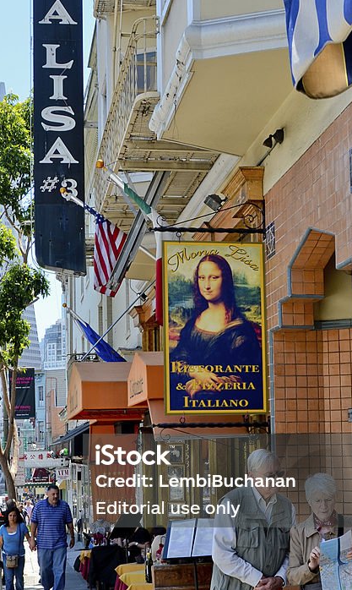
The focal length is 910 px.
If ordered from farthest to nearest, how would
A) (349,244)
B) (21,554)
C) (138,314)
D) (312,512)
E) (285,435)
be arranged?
1. (138,314)
2. (21,554)
3. (285,435)
4. (349,244)
5. (312,512)

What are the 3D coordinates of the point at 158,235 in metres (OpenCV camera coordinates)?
(-0.22, -0.73, 11.30)

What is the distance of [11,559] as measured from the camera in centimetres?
1421

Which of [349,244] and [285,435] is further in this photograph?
[285,435]

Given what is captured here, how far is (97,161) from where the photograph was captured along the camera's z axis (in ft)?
39.4

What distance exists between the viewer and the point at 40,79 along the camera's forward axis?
50.2 ft

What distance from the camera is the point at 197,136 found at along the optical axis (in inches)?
377

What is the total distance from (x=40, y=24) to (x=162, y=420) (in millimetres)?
8553

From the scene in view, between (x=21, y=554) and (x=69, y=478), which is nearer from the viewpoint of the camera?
(x=21, y=554)

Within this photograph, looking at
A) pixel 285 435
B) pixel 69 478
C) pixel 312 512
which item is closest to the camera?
pixel 312 512

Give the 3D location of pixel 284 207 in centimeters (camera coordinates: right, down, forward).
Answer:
(107, -86, 900)

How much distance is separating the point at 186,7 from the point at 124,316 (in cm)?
1452

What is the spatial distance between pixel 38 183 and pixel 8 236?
27.6ft

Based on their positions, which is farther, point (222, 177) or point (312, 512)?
point (222, 177)

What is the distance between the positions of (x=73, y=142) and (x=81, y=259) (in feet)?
6.69

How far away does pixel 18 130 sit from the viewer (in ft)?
78.7

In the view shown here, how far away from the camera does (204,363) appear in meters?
9.00

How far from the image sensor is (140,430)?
1386 cm

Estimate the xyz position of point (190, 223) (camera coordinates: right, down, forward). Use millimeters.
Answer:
(206, -1021, 13116)

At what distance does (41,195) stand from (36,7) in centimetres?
314

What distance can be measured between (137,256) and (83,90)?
2.92 meters

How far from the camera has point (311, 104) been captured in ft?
27.1

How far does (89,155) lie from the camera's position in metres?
26.6
